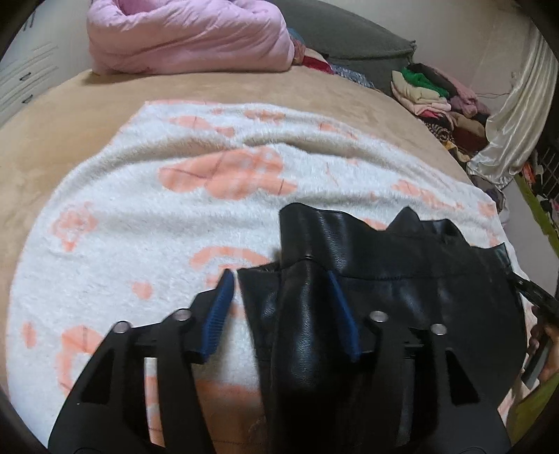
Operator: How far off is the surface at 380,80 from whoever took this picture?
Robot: It's roughly 135.5 cm from the lens.
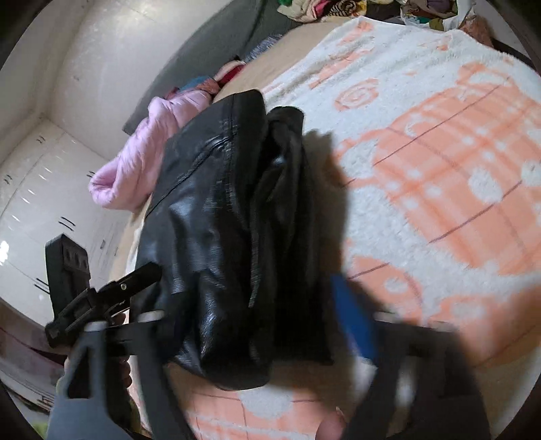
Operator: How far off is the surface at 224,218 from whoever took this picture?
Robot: It's roughly 12.5 cm from the lens.
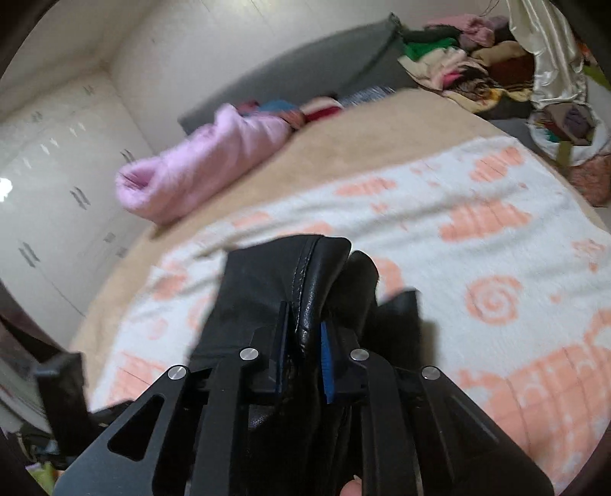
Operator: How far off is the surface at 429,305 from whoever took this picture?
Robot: It's roughly 21.9 cm from the lens.
